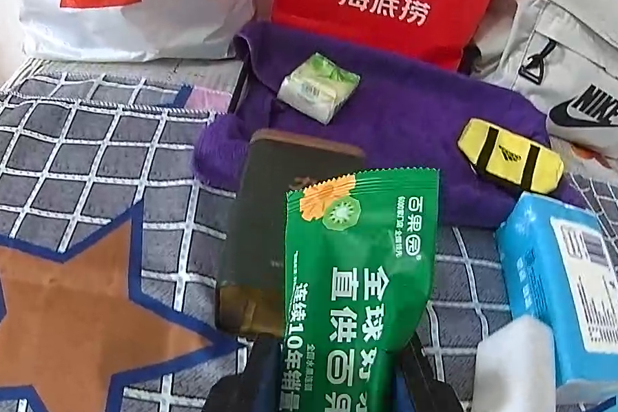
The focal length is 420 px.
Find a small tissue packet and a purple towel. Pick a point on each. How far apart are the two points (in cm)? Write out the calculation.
Small tissue packet: pixel (321, 88), depth ≈ 37.1 cm
Purple towel: pixel (393, 105), depth ≈ 42.6 cm
Difference in the image plane ≈ 7.5 cm
Depth difference = 42.6 - 37.1 = 5.5 cm
Straight-line distance = √(difference in the image plane² + depth difference²) = √(7.5² + 5.5²) = 9.3 cm
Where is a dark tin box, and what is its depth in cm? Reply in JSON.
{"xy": [269, 243], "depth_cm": 21.6}
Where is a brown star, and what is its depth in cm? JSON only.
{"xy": [76, 319], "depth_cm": 21.9}
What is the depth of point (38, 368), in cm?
19.3
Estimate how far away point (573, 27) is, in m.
0.410
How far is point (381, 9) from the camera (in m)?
0.401
